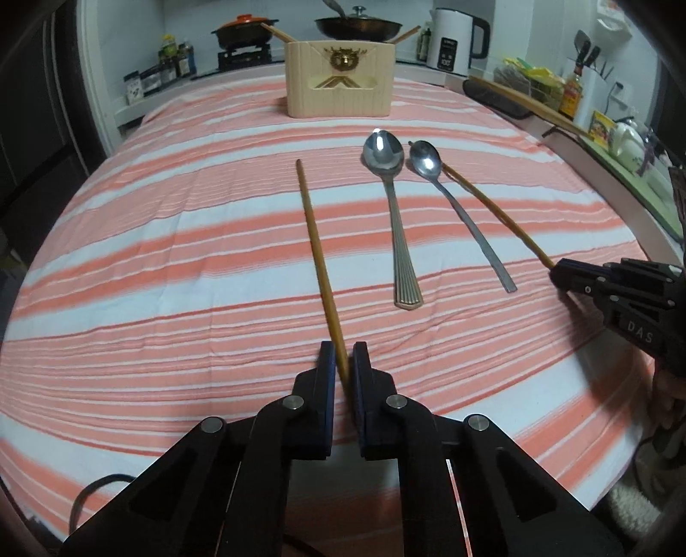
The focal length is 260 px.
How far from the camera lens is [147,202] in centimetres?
21.1

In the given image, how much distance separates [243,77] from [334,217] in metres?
0.645

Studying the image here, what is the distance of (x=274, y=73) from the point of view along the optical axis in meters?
0.522

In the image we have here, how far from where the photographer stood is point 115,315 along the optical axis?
13.2 cm

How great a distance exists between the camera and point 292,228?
0.597 ft

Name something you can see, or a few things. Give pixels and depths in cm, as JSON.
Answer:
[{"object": "plain spoon", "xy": [463, 219], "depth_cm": 19.5}, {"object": "ridged-handle spoon", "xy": [397, 223], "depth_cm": 18.6}, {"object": "cream utensil holder", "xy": [341, 82], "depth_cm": 29.5}]

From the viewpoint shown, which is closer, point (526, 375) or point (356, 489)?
point (356, 489)

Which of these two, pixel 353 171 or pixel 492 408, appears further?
pixel 353 171

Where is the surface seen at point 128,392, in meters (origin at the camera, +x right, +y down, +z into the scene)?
(-0.119, 0.061, 0.103)

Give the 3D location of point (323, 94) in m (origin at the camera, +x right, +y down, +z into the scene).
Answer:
(-0.024, -0.271, 0.309)

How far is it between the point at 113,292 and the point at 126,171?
250mm

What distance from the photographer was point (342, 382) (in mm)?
118

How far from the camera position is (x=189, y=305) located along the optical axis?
14.1cm

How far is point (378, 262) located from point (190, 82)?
2.636ft

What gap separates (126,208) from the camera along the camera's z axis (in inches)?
8.21

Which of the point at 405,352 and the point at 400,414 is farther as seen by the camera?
the point at 405,352

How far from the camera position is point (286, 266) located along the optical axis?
161 mm

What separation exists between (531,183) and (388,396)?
0.328 meters
